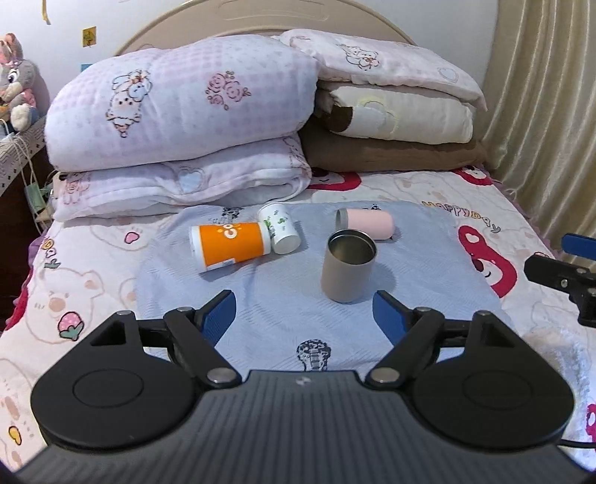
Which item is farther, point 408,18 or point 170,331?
point 408,18

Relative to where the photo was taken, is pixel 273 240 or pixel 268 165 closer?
pixel 273 240

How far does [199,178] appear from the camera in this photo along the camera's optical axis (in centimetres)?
57.1

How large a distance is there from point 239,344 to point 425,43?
1.30 m

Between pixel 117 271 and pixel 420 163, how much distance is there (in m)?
0.85

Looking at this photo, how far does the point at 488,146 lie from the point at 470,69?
16.16 inches

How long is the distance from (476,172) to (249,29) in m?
0.96

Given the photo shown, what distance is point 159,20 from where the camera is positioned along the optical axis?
679mm

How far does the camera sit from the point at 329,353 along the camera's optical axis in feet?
1.24

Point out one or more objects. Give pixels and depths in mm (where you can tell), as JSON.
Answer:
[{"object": "small white patterned cup", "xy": [279, 228], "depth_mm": 496}, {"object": "bedsheet", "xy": [484, 194], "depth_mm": 761}, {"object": "pink cup", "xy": [367, 224]}, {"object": "orange cup", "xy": [230, 246], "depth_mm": 452}, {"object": "grey metal cup", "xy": [348, 265], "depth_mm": 377}, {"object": "curtain", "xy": [548, 93]}]

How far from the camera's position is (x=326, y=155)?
722mm

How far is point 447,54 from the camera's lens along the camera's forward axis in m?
0.97

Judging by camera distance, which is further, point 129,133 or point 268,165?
point 268,165

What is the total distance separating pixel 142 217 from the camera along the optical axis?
587 mm

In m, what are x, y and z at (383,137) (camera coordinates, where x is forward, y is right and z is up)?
(0.719, 0.226, 0.262)

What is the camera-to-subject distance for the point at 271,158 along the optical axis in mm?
588

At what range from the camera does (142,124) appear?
44.6cm

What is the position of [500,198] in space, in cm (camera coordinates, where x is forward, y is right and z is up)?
(75.0, 66.4, 11.2)
